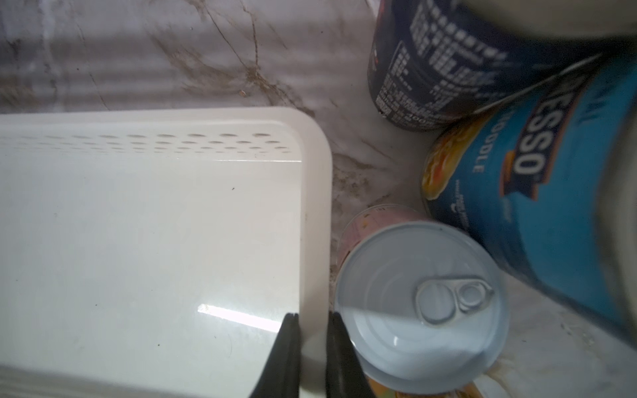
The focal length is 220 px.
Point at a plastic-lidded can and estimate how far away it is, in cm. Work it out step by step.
Pixel: (421, 300)
Edge pixels: (335, 294), (507, 305)
Span in pixels = √((507 - 335)² + (305 - 294)²) = 172 px
Physical span ≈ 7.4 cm
Depth = focal length × physical span / span in pixels = 220 × 7.4 / 172 = 9.5 cm
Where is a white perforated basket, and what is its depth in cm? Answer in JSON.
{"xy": [164, 214], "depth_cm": 17.7}
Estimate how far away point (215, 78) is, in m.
0.17
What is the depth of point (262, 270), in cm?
16.9
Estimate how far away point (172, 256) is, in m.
0.18
